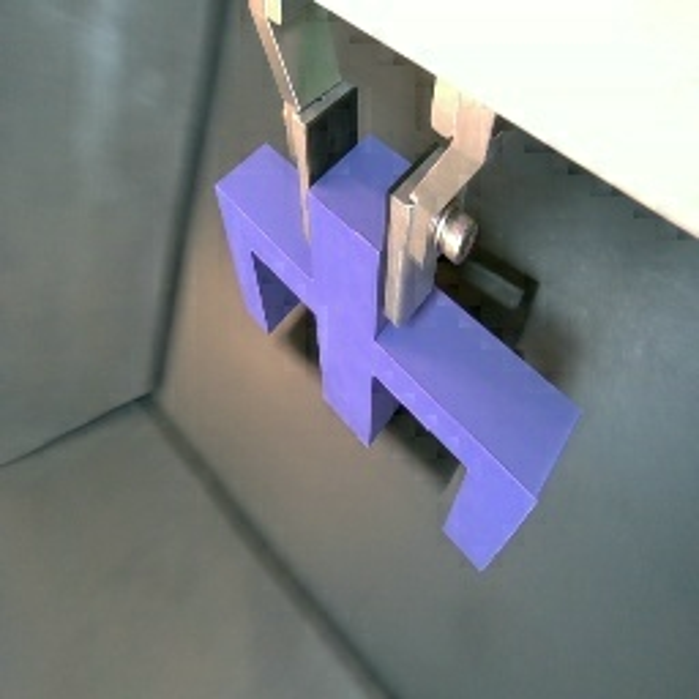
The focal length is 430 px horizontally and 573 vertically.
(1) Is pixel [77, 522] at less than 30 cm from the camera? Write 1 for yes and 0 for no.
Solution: 0
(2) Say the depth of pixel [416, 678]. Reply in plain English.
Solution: Pixel [416, 678] has a depth from the camera of 28.6 cm.
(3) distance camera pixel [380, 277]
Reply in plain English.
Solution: The z-distance from the camera to pixel [380, 277] is 13.5 cm.
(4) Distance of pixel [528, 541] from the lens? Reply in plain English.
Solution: Pixel [528, 541] has a depth from the camera of 23.6 cm.
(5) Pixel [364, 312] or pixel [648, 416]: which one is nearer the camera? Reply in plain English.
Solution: Between pixel [364, 312] and pixel [648, 416], the one more in the foreground is pixel [364, 312].
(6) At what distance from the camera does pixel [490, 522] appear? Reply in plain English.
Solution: The distance between the lens and pixel [490, 522] is 15.6 cm.
